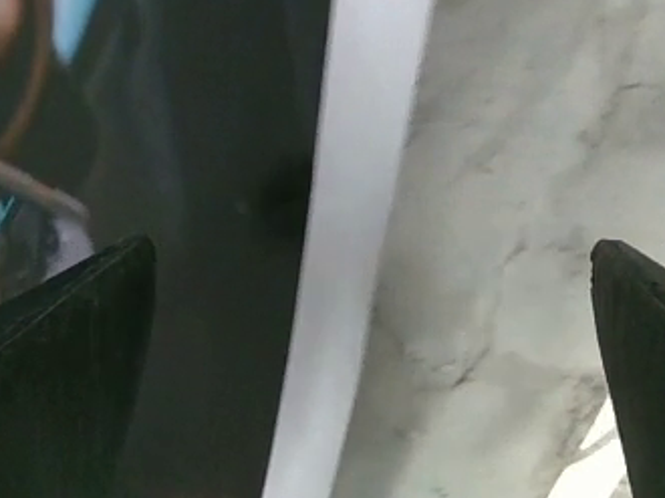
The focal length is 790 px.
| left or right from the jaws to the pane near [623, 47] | Right. |
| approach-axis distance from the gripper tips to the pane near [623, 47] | 100 mm. |
